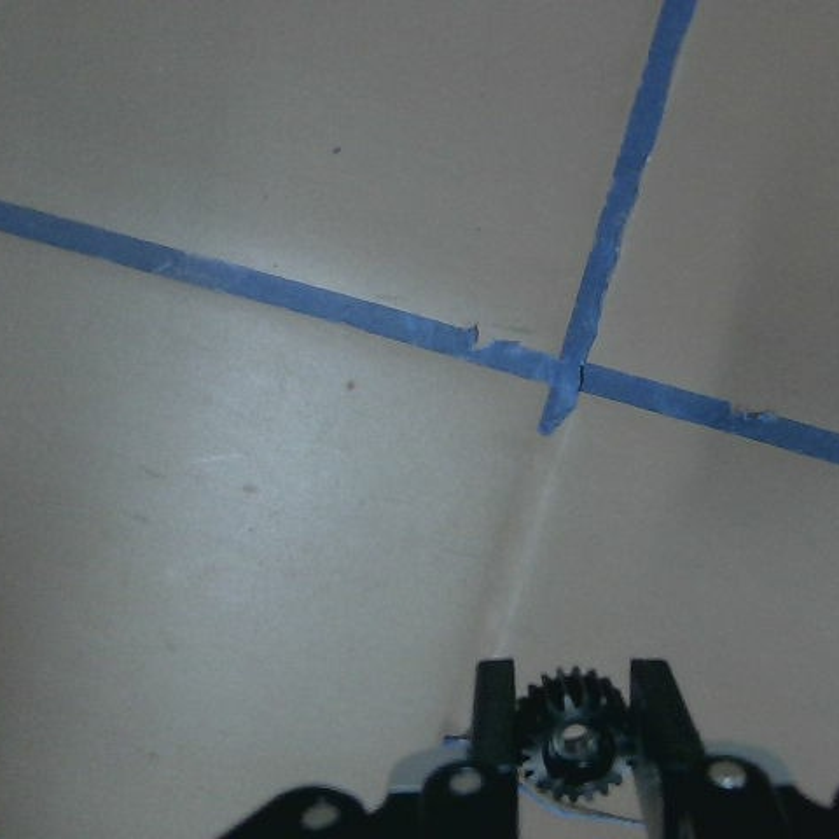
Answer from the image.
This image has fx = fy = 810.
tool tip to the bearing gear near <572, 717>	2 cm
